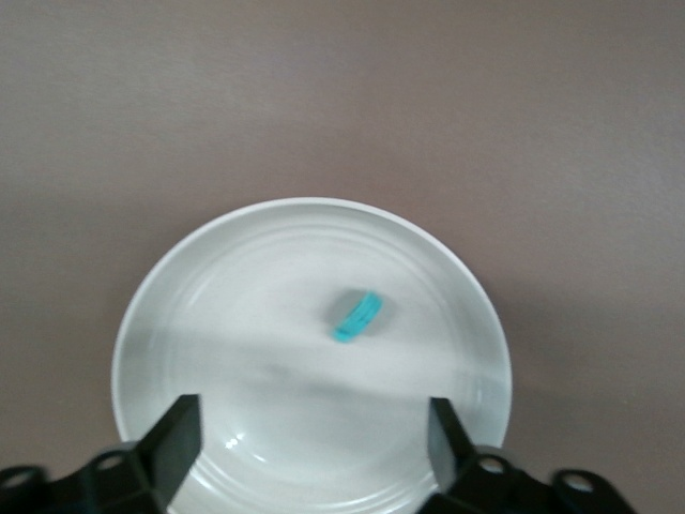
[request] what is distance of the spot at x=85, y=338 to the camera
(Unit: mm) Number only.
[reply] 230
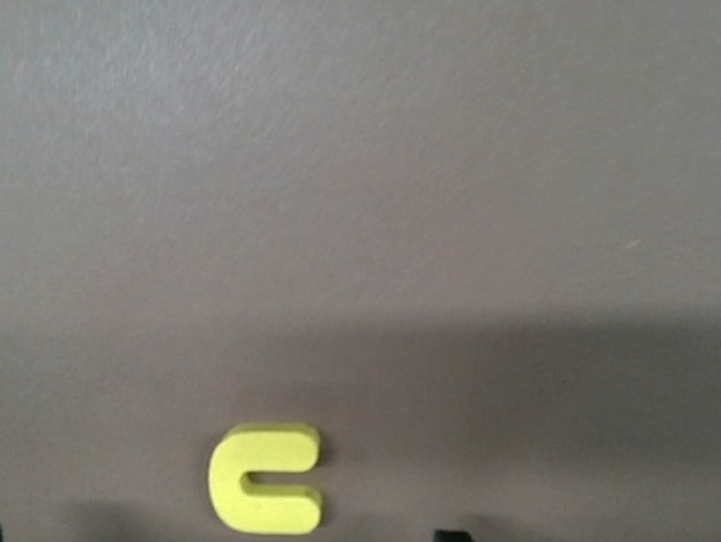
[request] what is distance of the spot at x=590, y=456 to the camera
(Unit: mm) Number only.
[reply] 163
